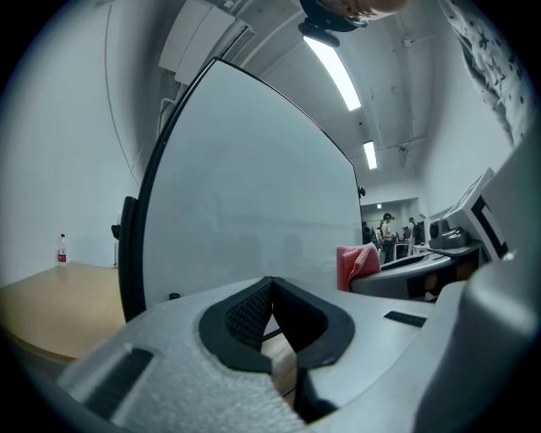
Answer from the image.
What's the camera's distance to the whiteboard at 253,203? Answer in cm. Just the number.
=> 29.8
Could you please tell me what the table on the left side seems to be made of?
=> The table on the left appears to have a top made of light-coloured wood or a wood-look laminate.
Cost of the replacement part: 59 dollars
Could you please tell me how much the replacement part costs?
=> 59 dollars
Depth-wise, how much farther is the spot at pixel 273,265 than the spot at pixel 368,263? Answer in cm. Just the number.
=> 20.0
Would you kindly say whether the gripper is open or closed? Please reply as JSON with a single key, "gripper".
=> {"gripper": "open"}
Taking 200cm as the threshold, is the spot at pixel 379,166 beyond it from the camera?
=> Yes
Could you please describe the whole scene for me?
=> This is a wide-angle, fisheye view of an indoor workspace with pale walls and bright strip lights on the ceiling. A large blank board with a dark frame stands in the middle, with a table holding a bottle to its left and a pinkish-red object to its right. Grey and black gripper parts fill the foreground, and a person can be seen in the background.
